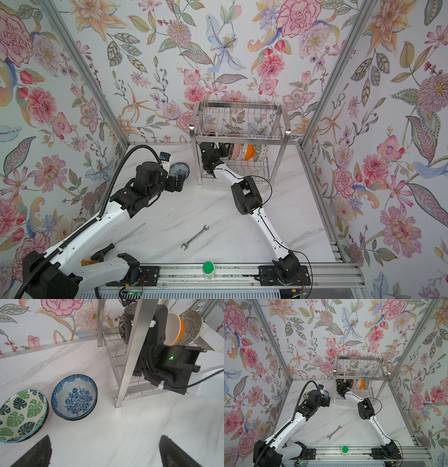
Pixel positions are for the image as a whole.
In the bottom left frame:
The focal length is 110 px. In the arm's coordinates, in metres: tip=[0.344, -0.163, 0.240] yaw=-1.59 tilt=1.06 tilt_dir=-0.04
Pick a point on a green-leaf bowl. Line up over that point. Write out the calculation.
Green-leaf bowl: at (20, 416)
Going straight down, the gripper lands at: (102, 452)
Error right in the image: about -0.223 m
Error up in the image: about 0.079 m
Image right, in the arm's axes = (cos(yaw), sin(yaw)) = (cos(-1.59), sin(-1.59)) = (-0.019, -1.000)
Image up, in the arm's axes = (-sin(yaw), cos(yaw)) = (1.000, -0.019)
Move = error right * image right + error up * image up = -0.223 * (-0.019, -1.000) + 0.079 * (1.000, -0.019) = (0.083, 0.221) m
Target = tip + move = (0.344, -0.163) + (0.083, 0.221) = (0.427, 0.058) m
Distance to move = sqrt(0.083^2 + 0.221^2) = 0.236 m
Lined up before the move (within 0.02 m)? 0.236 >= 0.02, so no
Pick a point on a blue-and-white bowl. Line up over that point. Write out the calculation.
Blue-and-white bowl: at (74, 396)
Going straight down, the gripper lands at: (102, 452)
Error right in the image: about -0.084 m
Error up in the image: about 0.129 m
Image right, in the arm's axes = (cos(yaw), sin(yaw)) = (cos(-1.59), sin(-1.59)) = (-0.019, -1.000)
Image up, in the arm's axes = (-sin(yaw), cos(yaw)) = (1.000, -0.019)
Move = error right * image right + error up * image up = -0.084 * (-0.019, -1.000) + 0.129 * (1.000, -0.019) = (0.131, 0.082) m
Target = tip + move = (0.344, -0.163) + (0.131, 0.082) = (0.475, -0.081) m
Distance to move = sqrt(0.131^2 + 0.082^2) = 0.155 m
Lined up before the move (within 0.02 m)? 0.155 >= 0.02, so no
